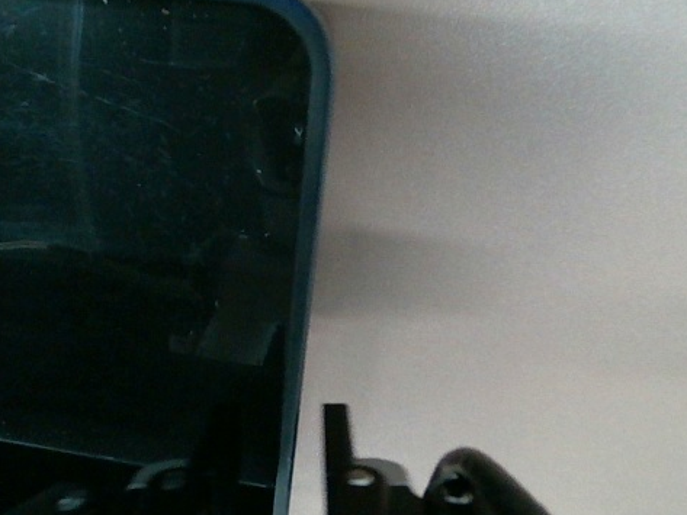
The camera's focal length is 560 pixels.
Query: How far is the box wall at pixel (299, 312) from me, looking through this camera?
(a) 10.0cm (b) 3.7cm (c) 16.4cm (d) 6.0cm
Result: (c) 16.4cm
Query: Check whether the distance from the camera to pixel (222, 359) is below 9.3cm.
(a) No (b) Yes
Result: (a) No
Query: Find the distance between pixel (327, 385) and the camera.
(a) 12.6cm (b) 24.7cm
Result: (b) 24.7cm
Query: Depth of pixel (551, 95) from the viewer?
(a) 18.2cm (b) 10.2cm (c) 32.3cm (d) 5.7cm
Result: (a) 18.2cm
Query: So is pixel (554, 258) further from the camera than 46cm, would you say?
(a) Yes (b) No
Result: (b) No
